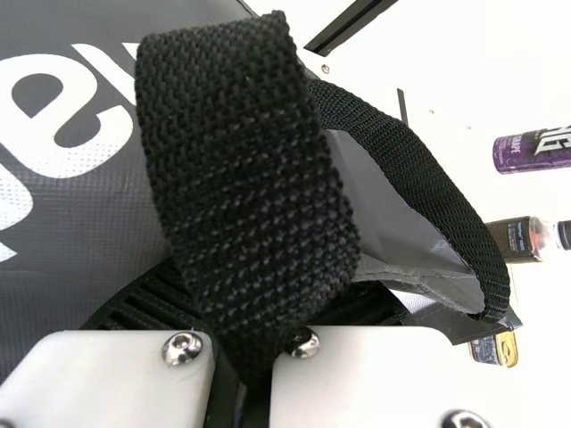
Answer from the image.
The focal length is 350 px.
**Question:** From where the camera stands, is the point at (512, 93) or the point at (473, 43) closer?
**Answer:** The point at (473, 43).

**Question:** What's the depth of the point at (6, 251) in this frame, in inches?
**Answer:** 8.9 inches.

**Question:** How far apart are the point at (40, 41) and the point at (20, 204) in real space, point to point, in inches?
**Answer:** 5.0 inches.

